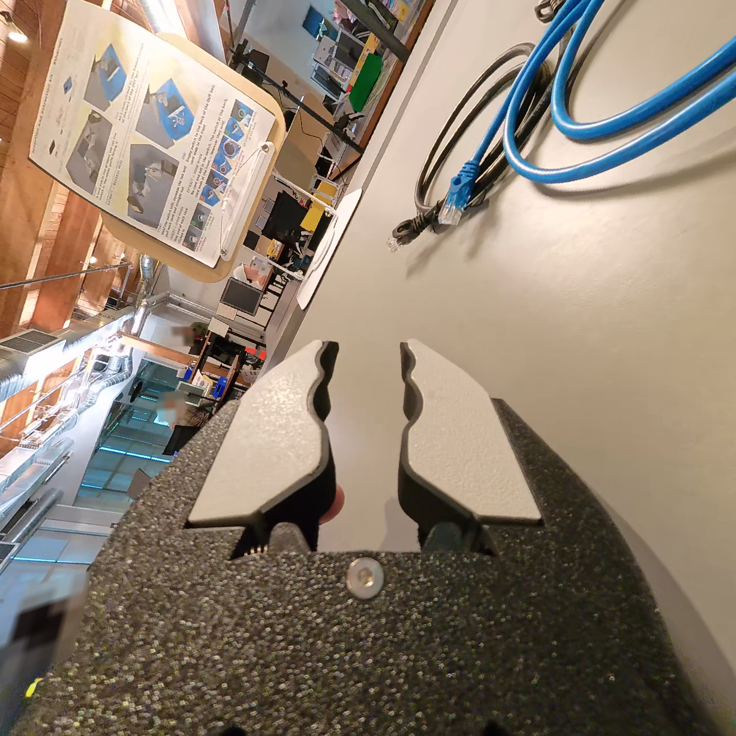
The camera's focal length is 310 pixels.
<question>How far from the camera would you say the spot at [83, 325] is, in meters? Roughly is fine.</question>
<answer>about 4.7 m</answer>
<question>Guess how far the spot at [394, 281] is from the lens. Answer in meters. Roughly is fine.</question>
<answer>about 0.3 m</answer>
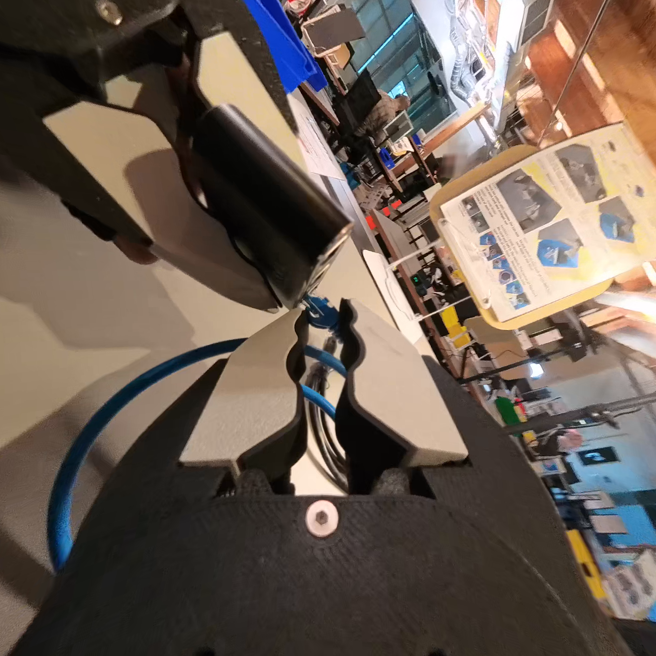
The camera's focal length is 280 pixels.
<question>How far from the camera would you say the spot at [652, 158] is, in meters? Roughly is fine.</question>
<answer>about 3.0 m</answer>
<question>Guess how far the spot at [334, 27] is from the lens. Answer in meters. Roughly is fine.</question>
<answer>about 2.3 m</answer>
